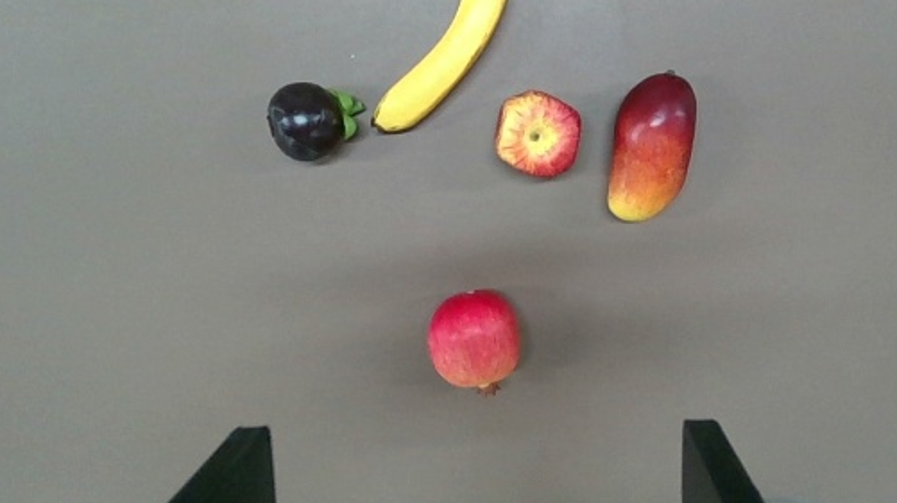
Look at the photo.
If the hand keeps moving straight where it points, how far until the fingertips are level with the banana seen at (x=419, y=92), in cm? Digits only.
39.8
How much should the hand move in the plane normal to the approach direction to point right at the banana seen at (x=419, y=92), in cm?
7.5 left, then 9.4 up
